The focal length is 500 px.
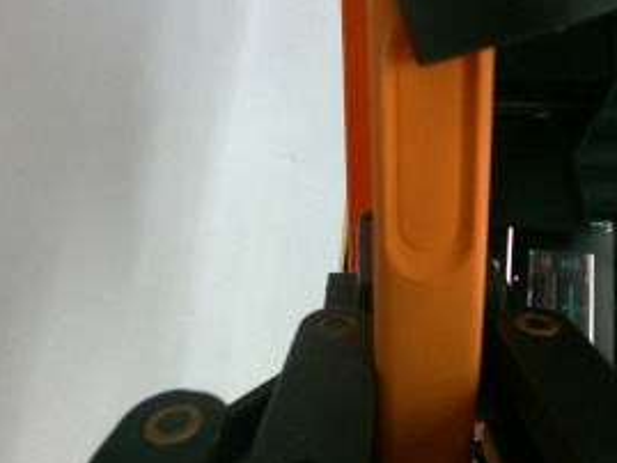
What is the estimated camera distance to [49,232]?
6.30 inches

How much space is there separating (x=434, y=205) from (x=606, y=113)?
7.629 feet

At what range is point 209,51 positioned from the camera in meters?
0.235

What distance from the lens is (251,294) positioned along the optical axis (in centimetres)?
29.4

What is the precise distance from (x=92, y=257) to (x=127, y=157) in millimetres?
38

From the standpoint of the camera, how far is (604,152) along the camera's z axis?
1.936 meters

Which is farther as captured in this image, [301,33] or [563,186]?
[563,186]

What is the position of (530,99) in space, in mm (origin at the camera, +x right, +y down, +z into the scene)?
(876, -520, 1857)

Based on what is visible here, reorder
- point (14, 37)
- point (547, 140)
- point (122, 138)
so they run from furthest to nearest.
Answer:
point (547, 140), point (122, 138), point (14, 37)

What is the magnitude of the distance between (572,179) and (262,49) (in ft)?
5.648

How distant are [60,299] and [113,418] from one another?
55mm

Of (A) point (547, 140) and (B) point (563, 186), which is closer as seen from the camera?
(B) point (563, 186)

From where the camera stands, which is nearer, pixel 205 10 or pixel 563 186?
pixel 205 10

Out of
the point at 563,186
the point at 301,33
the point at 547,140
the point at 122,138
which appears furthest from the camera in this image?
the point at 547,140

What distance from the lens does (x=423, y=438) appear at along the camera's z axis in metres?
0.066

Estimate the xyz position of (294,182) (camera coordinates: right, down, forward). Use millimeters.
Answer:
(-8, -34, 350)

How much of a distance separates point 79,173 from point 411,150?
0.142 meters

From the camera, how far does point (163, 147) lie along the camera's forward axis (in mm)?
209

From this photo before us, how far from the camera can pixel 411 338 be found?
62 millimetres

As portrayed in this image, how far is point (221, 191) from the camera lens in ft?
0.834

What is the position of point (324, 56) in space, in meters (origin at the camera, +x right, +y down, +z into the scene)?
(0.013, -0.137, 0.386)

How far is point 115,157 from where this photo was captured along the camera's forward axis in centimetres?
18.3
